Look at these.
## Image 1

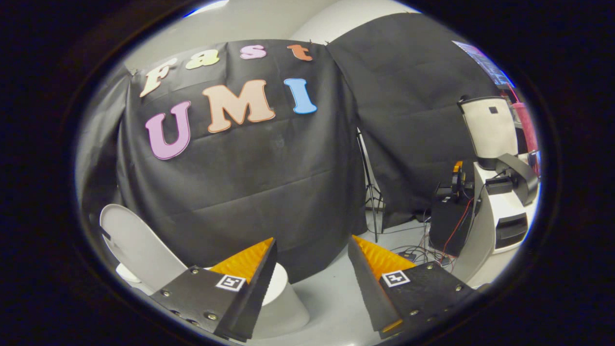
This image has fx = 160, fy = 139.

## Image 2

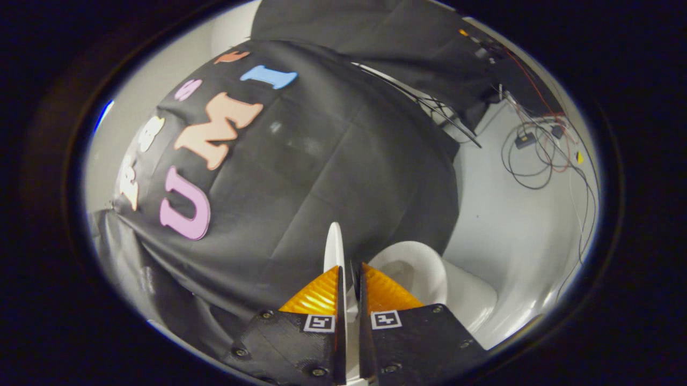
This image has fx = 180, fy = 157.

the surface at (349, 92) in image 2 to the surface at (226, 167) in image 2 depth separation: 10.3 centimeters.
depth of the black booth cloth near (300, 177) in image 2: 69.0 centimeters.
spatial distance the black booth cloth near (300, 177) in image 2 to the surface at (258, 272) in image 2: 51.9 centimeters.
